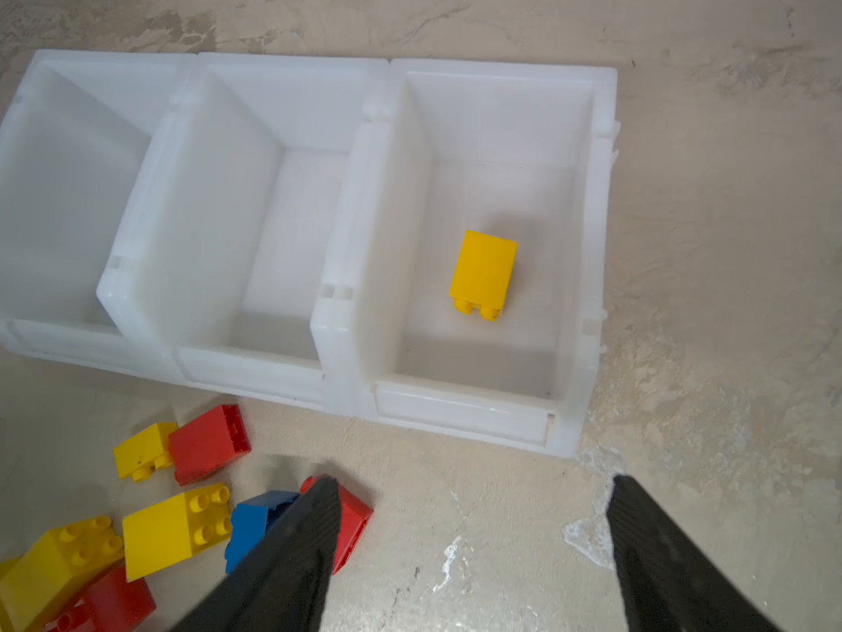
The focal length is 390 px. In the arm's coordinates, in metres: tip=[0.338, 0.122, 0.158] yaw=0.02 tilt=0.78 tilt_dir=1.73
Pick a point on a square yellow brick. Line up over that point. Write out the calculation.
Square yellow brick: at (76, 550)
Going straight down, the gripper lands at: (504, 451)
Error right in the picture ≈ -0.249 m
Error up in the picture ≈ -0.049 m
Picture right, in the arm's axes = (cos(yaw), sin(yaw)) = (cos(0.02), sin(0.02)) = (1.000, 0.020)
Picture up, in the arm's axes = (-sin(yaw), cos(yaw)) = (-0.020, 1.000)
Move = error right × picture right + error up × picture up = -0.249 × (1.000, 0.020) + (-0.049) × (-0.020, 1.000) = (-0.248, -0.054) m
New position = tip + move = (0.338, 0.122) + (-0.248, -0.054) = (0.090, 0.068) m
Length of the move = √((-0.248)² + (-0.054)²) = 0.254 m
Lined up already (within 0.02 m)? 0.254 ≥ 0.02, so no
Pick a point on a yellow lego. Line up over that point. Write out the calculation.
Yellow lego: at (486, 259)
Going straight down, the gripper lands at: (504, 451)
Error right in the picture ≈ -0.004 m
Error up in the picture ≈ 0.099 m
Picture right, in the arm's axes = (cos(yaw), sin(yaw)) = (cos(0.02), sin(0.02)) = (1.000, 0.020)
Picture up, in the arm's axes = (-sin(yaw), cos(yaw)) = (-0.020, 1.000)
Move = error right × picture right + error up × picture up = -0.004 × (1.000, 0.020) + 0.099 × (-0.020, 1.000) = (-0.006, 0.099) m
New position = tip + move = (0.338, 0.122) + (-0.006, 0.099) = (0.332, 0.221) m
Length of the move = √((-0.006)² + 0.099²) = 0.099 m
Lined up already (within 0.02 m)? 0.099 ≥ 0.02, so no
